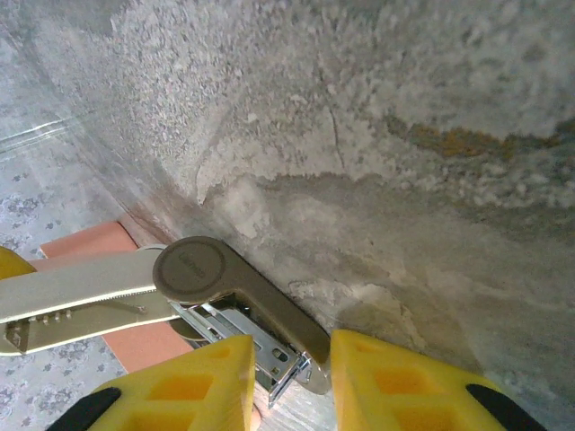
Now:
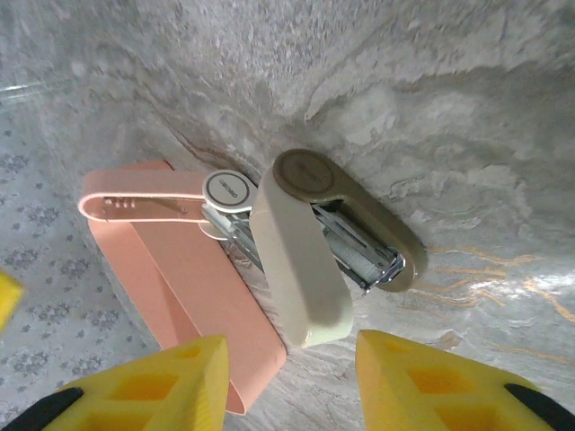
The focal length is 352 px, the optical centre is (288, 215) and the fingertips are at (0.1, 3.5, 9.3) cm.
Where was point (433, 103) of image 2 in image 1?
[297, 206]
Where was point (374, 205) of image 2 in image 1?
[279, 299]
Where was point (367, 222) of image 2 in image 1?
[265, 319]
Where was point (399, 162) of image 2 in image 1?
[287, 262]
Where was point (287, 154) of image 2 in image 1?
[175, 246]
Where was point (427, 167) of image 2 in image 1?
[313, 273]
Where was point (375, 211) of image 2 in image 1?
[279, 306]
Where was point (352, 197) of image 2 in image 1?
[247, 290]
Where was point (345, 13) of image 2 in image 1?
[192, 100]
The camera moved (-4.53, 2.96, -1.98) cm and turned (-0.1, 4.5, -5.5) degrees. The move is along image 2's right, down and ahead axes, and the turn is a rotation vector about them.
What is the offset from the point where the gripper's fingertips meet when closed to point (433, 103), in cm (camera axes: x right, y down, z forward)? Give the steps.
In image 1: (297, 206)
Lens distortion: small
Without the rotation = (297, 206) rotated by (0.1, -4.5, 5.5) degrees = (270, 205)
Disparity in x = 270 - 433 = -163 px
Pixels from centre = 270 - 288 = -18 px
Depth = (focal length * move right - pixels from centre * move ahead) / disparity = (352 * (-4.53) - (-18) * (-1.98)) / (-163) = (-1594.56 - 35.64) / (-163) = -1630.2 / (-163) = 10.0 cm
Right of the camera = (x - centre x) * depth / focal length = (433 - 288) * 10.0 / 352 = 4.1 cm
Down from the camera = (y - centre y) * depth / focal length = (103 - 215) * 10.0 / 352 = -3.2 cm
Offset = (right, down, depth) - fingertips = (4.1, -3.2, 10.0) - (0.1, 3.5, 9.3) = (4.0, -6.7, 0.7) cm
Between the fingers? no
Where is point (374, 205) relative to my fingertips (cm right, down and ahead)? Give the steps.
In image 1: (279, 299)
Lens distortion: small
Without the rotation = (279, 299) rotated by (0.1, -4.5, 5.5) degrees = (243, 296)
Disparity in x = 243 - 374 = -131 px
Pixels from centre = 243 - 288 = -45 px
Depth = (focal length * move right - pixels from centre * move ahead) / disparity = (352 * (-4.53) - (-45) * (-1.98)) / (-131) = (-1594.56 - 89.1) / (-131) = -1683.66 / (-131) = 12.9 cm
Right of the camera = (x - centre x) * depth / focal length = (374 - 288) * 12.9 / 352 = 3.2 cm
Down from the camera = (y - centre y) * depth / focal length = (205 - 215) * 12.9 / 352 = -0.4 cm
Offset = (right, down, depth) - fingertips = (3.2, -0.4, 12.9) - (0.1, 3.5, 9.3) = (3.1, -3.9, 3.6) cm
Between the fingers? no
